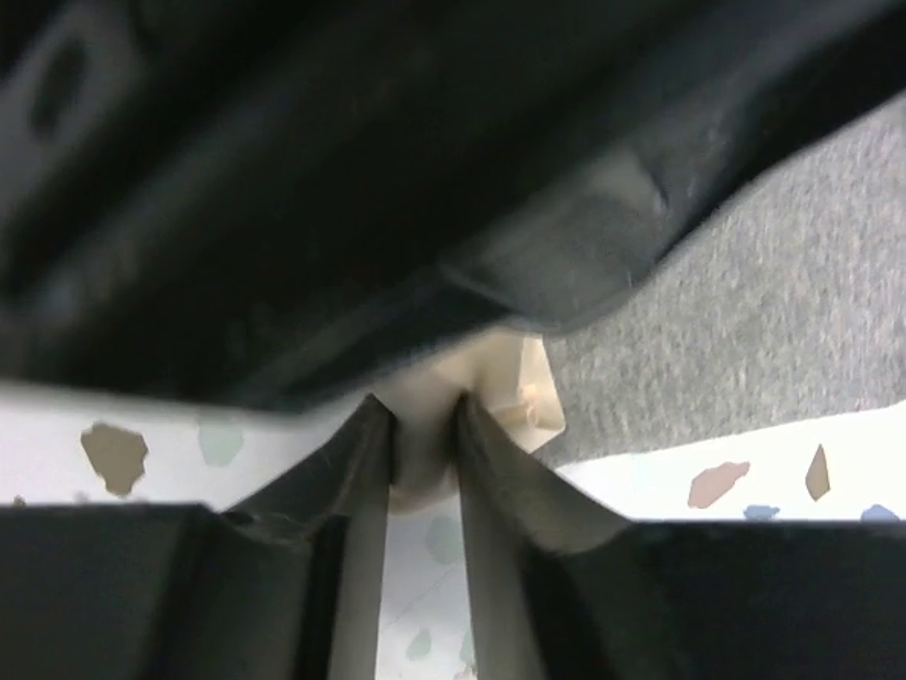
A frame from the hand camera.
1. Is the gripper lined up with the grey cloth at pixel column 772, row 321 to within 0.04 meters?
no
